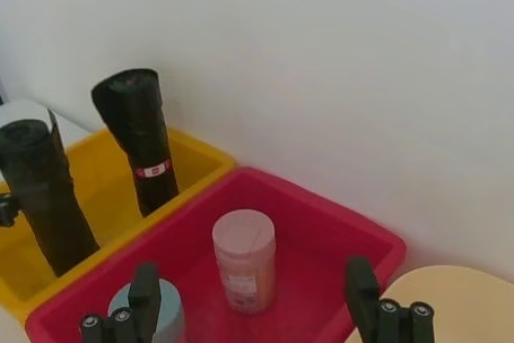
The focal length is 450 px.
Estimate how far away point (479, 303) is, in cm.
31.1
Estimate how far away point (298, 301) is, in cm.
38.4
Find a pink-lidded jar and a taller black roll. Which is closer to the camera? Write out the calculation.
Pink-lidded jar: at (244, 236), depth: about 34.5 cm
Taller black roll: at (128, 100), depth: about 38.5 cm
Compare the depths: 34.5 < 38.5
Answer: pink-lidded jar
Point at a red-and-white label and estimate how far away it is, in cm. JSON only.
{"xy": [150, 171], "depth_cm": 43.4}
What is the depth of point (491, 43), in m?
0.25
